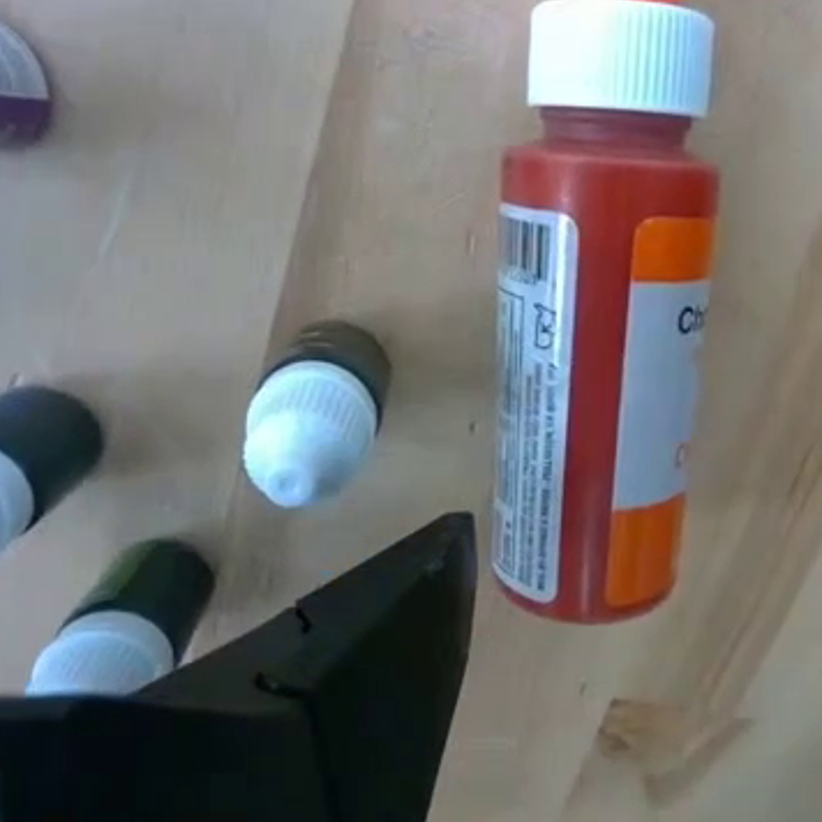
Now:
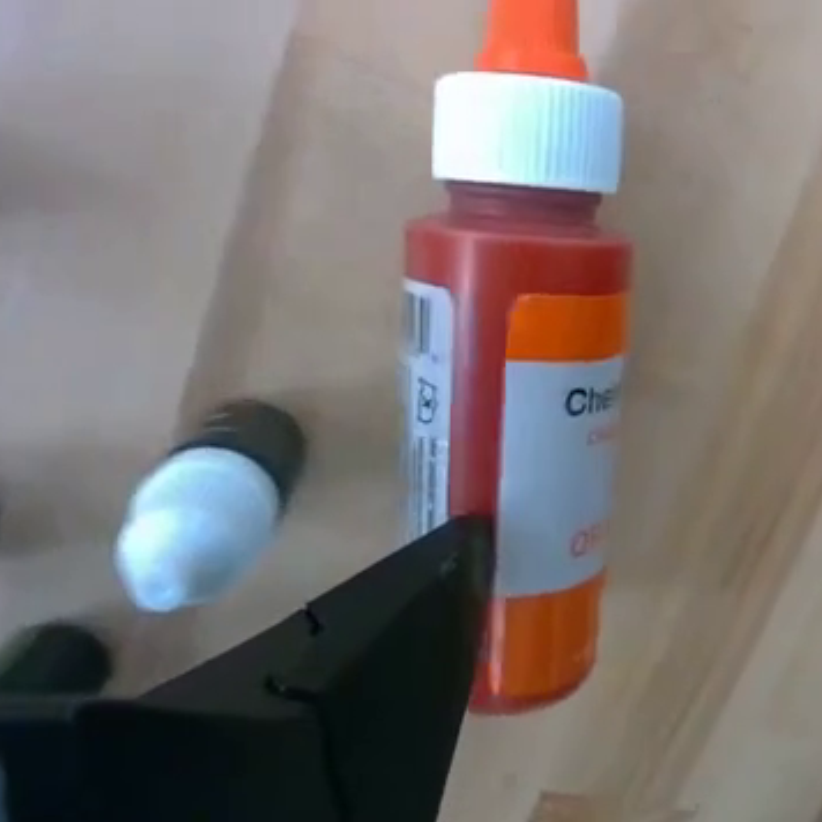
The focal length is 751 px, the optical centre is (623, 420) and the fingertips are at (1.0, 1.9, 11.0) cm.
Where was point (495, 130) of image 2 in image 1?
[595, 56]
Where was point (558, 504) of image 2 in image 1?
[666, 417]
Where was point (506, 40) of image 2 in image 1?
out of view
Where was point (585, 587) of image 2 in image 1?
[674, 500]
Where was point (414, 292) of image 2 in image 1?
[519, 217]
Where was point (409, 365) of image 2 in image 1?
[518, 292]
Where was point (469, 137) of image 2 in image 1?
[569, 63]
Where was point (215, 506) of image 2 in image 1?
[329, 410]
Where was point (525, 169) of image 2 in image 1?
[623, 94]
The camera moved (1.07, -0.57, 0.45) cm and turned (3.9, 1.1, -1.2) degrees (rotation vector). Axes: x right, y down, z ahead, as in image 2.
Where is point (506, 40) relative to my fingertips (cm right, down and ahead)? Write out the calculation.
Match in image 1: out of view, so can't triangulate
Depth: about 10.1 cm
Right of the camera = (x - centre x) * depth / focal length = (506 - 623) * 10.1 / 751 = -1.6 cm
Down from the camera = (y - centre y) * depth / focal length = (40 - 420) * 10.1 / 751 = -5.1 cm
Offset = (right, down, depth) - fingertips = (-1.6, -5.1, 10.1) - (1.0, 1.9, 11.0) = (-2.6, -7.0, -0.9) cm
Is that point where the fingertips would close? no
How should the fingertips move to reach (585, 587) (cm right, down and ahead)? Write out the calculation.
Match in image 1: (674, 500)
Lens distortion: small
Without the rotation = (674, 500) rotated by (-3.9, -1.1, 1.2) degrees = (658, 553)
Shift in x = 658 - 585 = 73 px
Pixels from centre = 658 - 623 = 35 px
Depth = (focal length * move right - pixels from centre * move ahead) / shift = (751 * 1.07 - 35 * 0.45) / 73 = (803.57 - 15.75) / 73 = 787.82 / 73 = 10.8 cm
Right of the camera = (x - centre x) * depth / focal length = (585 - 623) * 10.8 / 751 = -0.5 cm
Down from the camera = (y - centre y) * depth / focal length = (587 - 420) * 10.8 / 751 = 2.4 cm
Offset = (right, down, depth) - fingertips = (-0.5, 2.4, 10.8) - (1.0, 1.9, 11.0) = (-1.5, 0.5, -0.2) cm
Is that point where the fingertips would close? yes
